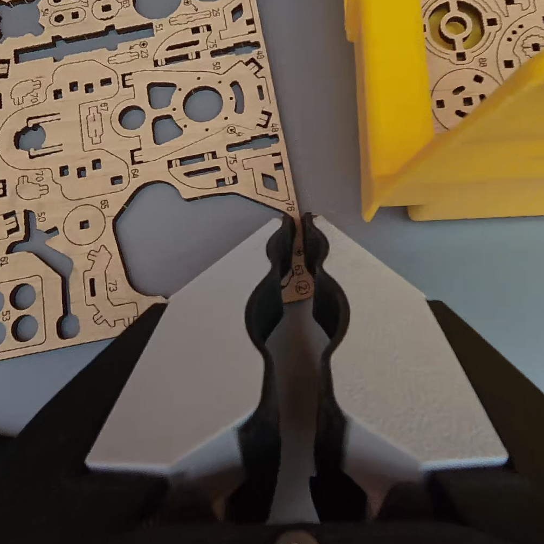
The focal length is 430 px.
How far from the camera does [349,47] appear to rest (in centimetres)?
16.5

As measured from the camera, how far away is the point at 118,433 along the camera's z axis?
0.235ft

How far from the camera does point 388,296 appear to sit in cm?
9.6

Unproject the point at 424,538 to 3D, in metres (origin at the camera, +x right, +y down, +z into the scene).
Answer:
(0.019, 0.032, 0.052)

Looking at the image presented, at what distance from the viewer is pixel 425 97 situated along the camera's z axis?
0.10 m

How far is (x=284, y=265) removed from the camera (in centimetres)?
13.1

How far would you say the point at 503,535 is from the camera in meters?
0.06

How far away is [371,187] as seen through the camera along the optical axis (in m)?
0.11

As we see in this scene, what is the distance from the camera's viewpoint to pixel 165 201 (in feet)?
0.53

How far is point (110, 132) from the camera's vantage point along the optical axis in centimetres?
16.7
